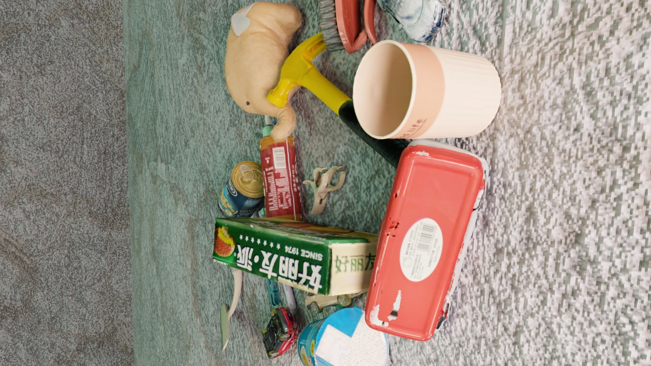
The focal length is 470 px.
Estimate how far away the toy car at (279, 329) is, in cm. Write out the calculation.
Edges: (279, 307), (278, 356)
Actual size ≈ 8.3 cm
Size in pixels = sqrt((279 - 278)^2 + (356 - 307)^2) = 49 px
Depth = focal length * actual size / size in pixels = 470 * 8.3 / 49 = 79.6 cm
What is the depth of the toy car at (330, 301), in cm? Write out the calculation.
Edges: (306, 293), (364, 294)
Actual size ≈ 7.4 cm
Size in pixels = sqrt((364 - 306)^2 + (294 - 293)^2) = 58 px
Depth = focal length * actual size / size in pixels = 470 * 7.4 / 58 = 60.0 cm
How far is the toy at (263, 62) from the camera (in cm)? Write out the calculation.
Edges: (284, 3), (275, 141)
Actual size ≈ 21.6 cm
Size in pixels = sqrt((284 - 275)^2 + (141 - 3)^2) = 138 px
Depth = focal length * actual size / size in pixels = 470 * 21.6 / 138 = 73.6 cm
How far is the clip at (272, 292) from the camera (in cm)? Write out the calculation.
Edges: (271, 279), (275, 305)
Actual size ≈ 4.8 cm
Size in pixels = sqrt((275 - 271)^2 + (305 - 279)^2) = 26 px
Depth = focal length * actual size / size in pixels = 470 * 4.8 / 26 = 86.8 cm
